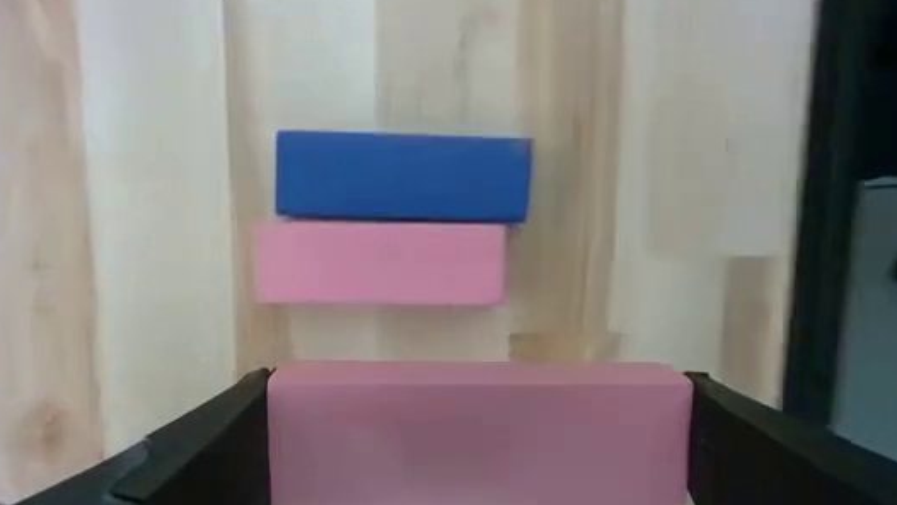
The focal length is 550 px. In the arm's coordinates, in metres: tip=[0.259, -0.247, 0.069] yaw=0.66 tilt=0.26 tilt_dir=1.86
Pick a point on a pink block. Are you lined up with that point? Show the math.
Pink block: pixel (478, 435)
Where the gripper would land: (484, 396)
Offset right in the image ≈ -0.004 m
Offset up in the image ≈ -0.002 m
Image right, in the arm's axes = (cos(yaw), sin(yaw)) = (cos(0.66), sin(0.66)) = (0.790, 0.613)
Image up, in the arm's axes = (-sin(yaw), cos(yaw)) = (-0.613, 0.790)
Move = offset right * image right + offset up * image up = -0.004 * (0.790, 0.613) + (-0.002) * (-0.613, 0.790) = (-0.002, -0.004) m
Target = tip + move = (0.259, -0.247) + (-0.002, -0.004) = (0.257, -0.251) m
Length of the move = sqrt((-0.002)^2 + (-0.004)^2) = 0.004 m
Lined up (within 0.02 m)? 0.004 < 0.02, so yes
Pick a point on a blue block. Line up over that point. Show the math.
Blue block: pixel (401, 176)
Where the gripper would land: (484, 396)
Offset right in the image ≈ -0.015 m
Offset up in the image ≈ 0.049 m
Image right, in the arm's axes = (cos(yaw), sin(yaw)) = (cos(0.66), sin(0.66)) = (0.790, 0.613)
Image up, in the arm's axes = (-sin(yaw), cos(yaw)) = (-0.613, 0.790)
Move = offset right * image right + offset up * image up = -0.015 * (0.790, 0.613) + 0.049 * (-0.613, 0.790) = (-0.042, 0.030) m
Target = tip + move = (0.259, -0.247) + (-0.042, 0.030) = (0.217, -0.217) m
Length of the move = sqrt((-0.042)^2 + 0.030^2) = 0.052 m
Lined up already (within 0.02 m)? 0.052 >= 0.02, so no
